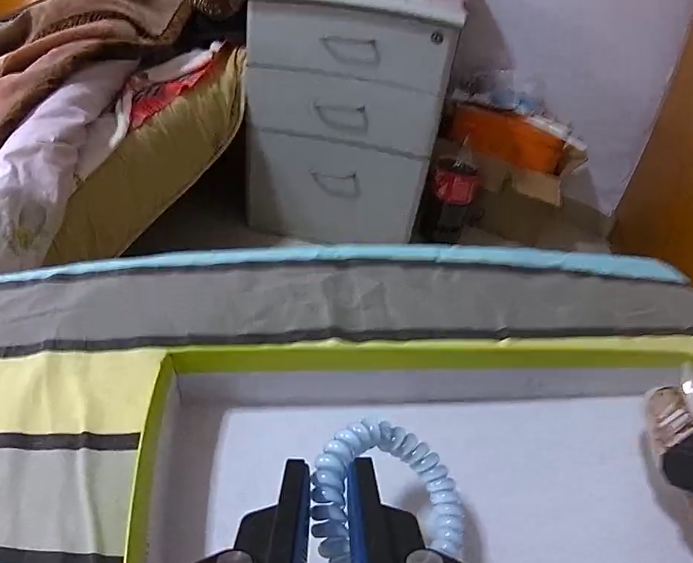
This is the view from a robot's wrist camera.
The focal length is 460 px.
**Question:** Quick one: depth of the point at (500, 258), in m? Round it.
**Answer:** 0.28 meters.

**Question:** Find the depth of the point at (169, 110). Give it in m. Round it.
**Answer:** 0.71 meters.

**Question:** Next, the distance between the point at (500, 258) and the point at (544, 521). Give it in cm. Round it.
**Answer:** 17 centimeters.

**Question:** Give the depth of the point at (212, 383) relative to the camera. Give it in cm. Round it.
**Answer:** 17 centimeters.

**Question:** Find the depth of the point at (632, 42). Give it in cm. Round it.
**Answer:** 97 centimeters.

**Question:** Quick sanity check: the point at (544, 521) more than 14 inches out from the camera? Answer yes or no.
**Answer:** No.

